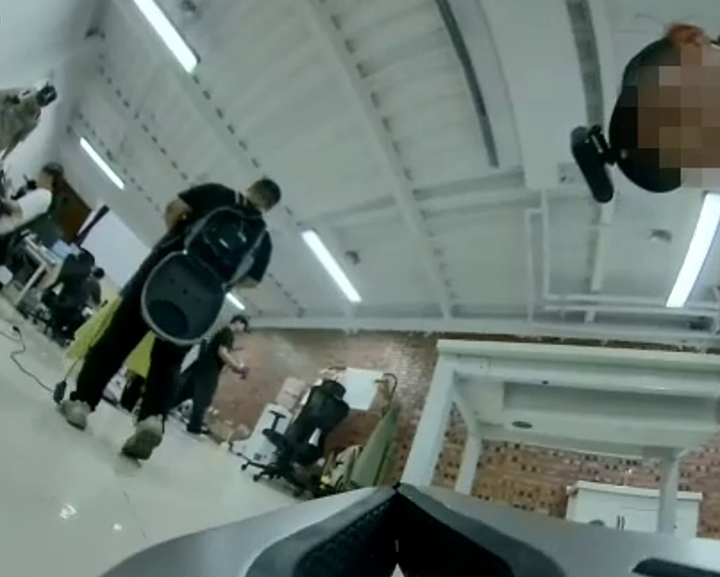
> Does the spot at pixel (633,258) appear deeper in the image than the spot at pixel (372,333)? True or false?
false
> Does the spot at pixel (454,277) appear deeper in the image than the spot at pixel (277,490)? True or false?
true
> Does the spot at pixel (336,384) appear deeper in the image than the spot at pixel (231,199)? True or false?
true
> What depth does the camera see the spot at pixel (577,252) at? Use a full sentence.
The spot at pixel (577,252) is at a depth of 7.6 ft.
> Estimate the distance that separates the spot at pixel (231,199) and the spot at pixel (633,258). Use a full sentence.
As the crow flies, the spot at pixel (231,199) to the spot at pixel (633,258) is 11.2 ft.
